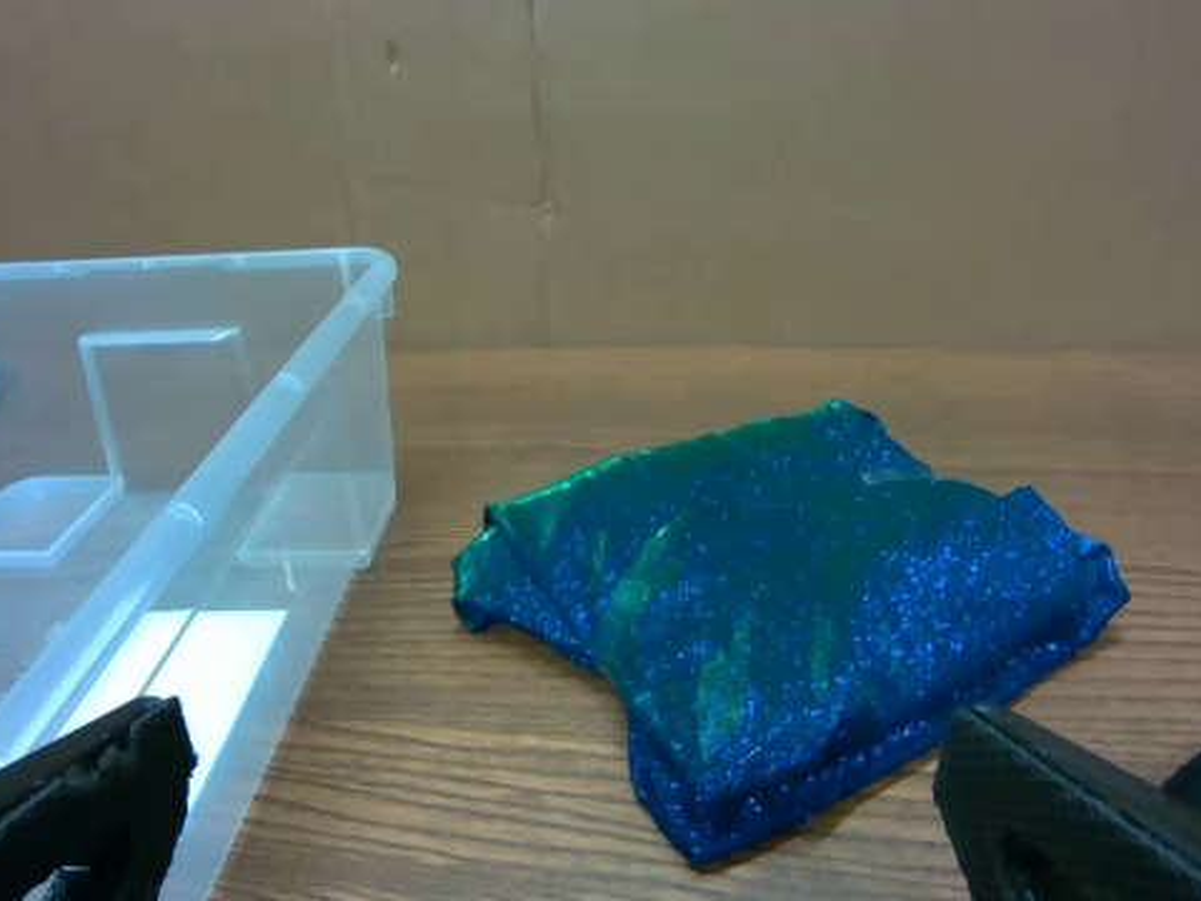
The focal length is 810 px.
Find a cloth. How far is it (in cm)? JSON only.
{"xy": [806, 596], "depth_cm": 30.4}
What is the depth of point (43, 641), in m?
0.37
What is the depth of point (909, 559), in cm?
31.4
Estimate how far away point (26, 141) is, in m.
0.62
